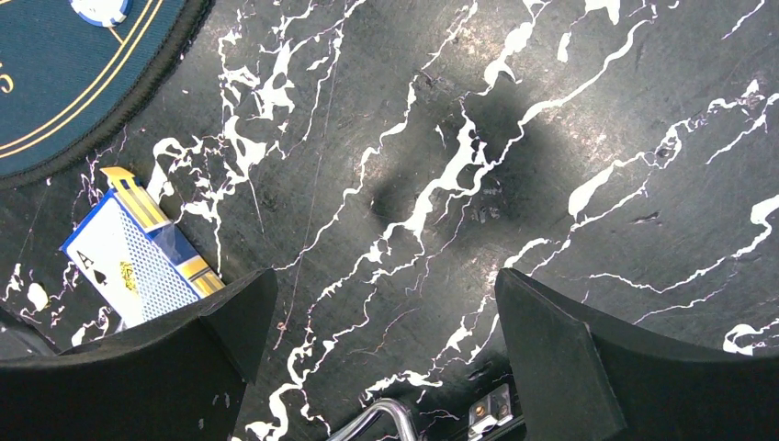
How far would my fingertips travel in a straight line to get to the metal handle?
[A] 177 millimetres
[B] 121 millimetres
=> B
